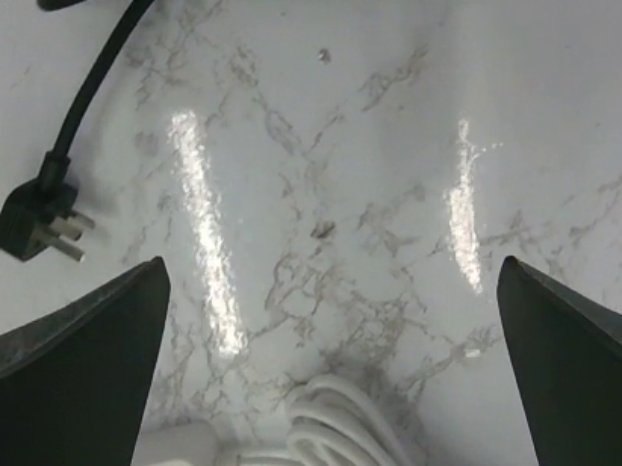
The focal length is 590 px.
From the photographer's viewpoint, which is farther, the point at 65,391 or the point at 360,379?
the point at 360,379

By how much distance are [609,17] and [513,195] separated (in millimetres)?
90

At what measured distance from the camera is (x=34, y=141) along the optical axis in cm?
29.8

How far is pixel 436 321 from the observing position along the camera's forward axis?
0.986ft

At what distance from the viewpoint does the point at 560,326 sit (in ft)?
0.351

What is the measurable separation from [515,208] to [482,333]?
0.220ft

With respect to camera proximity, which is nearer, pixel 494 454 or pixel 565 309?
pixel 565 309

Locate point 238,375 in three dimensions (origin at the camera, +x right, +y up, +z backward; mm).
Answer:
(-38, -76, -324)

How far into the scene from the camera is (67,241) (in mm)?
307

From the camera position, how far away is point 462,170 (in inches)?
10.88

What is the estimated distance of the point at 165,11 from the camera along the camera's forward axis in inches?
10.70

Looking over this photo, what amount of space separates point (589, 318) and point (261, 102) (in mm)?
206

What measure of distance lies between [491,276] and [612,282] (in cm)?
5.9

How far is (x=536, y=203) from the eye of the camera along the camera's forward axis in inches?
10.89

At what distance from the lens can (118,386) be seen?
4.77 inches

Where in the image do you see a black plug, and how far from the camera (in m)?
(35, 221), 0.272 m

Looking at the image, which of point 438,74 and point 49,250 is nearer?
point 438,74

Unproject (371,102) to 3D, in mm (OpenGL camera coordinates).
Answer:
(28, 61, -272)
